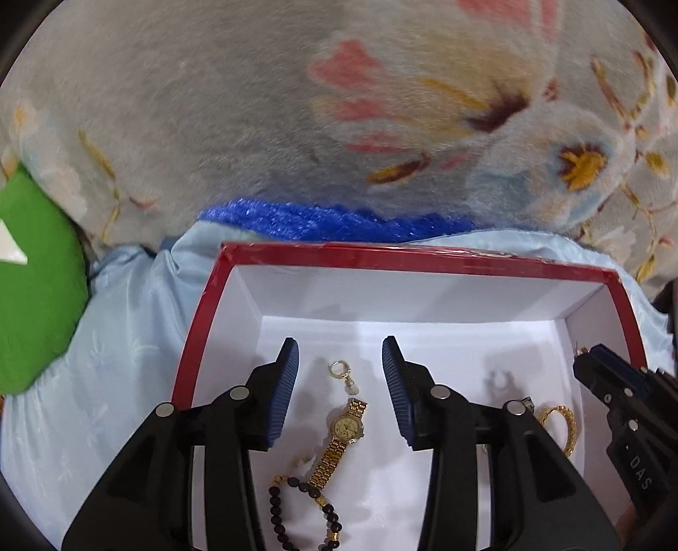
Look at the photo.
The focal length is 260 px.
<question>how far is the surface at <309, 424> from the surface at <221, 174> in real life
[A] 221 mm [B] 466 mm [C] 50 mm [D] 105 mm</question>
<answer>[A]</answer>
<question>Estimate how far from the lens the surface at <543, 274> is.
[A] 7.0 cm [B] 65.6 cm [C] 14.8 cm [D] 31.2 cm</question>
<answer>[C]</answer>
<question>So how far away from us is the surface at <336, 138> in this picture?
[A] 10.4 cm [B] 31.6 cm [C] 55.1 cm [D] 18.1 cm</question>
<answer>[D]</answer>
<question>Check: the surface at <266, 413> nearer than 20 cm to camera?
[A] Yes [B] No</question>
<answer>[A]</answer>
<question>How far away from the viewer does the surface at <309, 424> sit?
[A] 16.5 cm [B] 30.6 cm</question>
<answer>[A]</answer>
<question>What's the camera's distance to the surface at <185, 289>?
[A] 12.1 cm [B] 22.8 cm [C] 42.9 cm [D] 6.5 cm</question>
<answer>[B]</answer>
